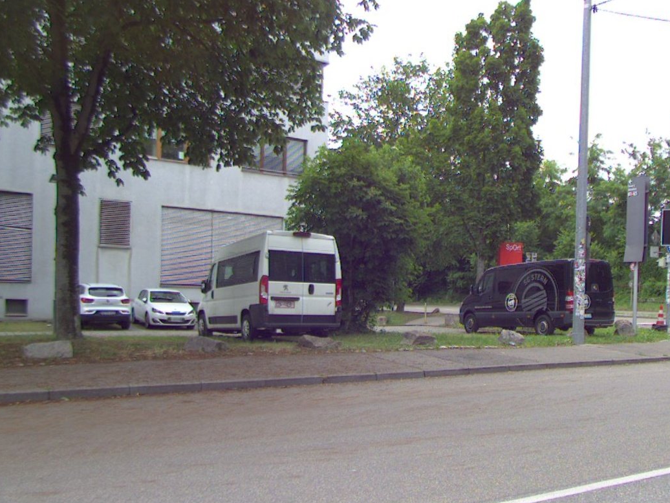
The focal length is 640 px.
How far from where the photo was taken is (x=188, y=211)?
29.8 meters

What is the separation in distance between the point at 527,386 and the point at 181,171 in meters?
23.0

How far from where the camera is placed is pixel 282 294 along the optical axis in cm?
1437

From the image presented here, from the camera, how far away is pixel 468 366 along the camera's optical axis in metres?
11.8

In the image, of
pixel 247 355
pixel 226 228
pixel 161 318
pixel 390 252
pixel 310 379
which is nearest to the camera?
pixel 310 379

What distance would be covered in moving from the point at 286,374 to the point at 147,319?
15653mm

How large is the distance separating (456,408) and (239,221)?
23.9 meters

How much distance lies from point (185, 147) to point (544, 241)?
53991 millimetres

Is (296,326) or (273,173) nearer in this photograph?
(296,326)

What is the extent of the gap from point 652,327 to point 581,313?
3.67 m

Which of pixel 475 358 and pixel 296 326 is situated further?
pixel 296 326

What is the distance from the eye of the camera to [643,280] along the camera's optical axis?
4685cm

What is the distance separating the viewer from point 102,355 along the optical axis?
37.4 ft

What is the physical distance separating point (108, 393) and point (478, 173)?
23732mm

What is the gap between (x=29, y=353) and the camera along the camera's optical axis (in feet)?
36.3

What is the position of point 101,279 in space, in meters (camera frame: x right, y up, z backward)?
(-9.88, -1.21, -28.01)

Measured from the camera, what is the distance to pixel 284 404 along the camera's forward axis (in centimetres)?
811

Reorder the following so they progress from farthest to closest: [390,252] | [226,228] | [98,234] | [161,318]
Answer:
1. [226,228]
2. [98,234]
3. [161,318]
4. [390,252]

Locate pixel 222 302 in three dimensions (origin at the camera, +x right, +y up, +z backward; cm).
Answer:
(-275, -123, -1601)

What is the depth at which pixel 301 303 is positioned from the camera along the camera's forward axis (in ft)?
47.7

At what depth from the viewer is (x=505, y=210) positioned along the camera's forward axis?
27.5 metres

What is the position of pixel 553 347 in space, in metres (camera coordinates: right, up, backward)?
(5.15, -2.15, -14.53)

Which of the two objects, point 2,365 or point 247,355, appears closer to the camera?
point 2,365
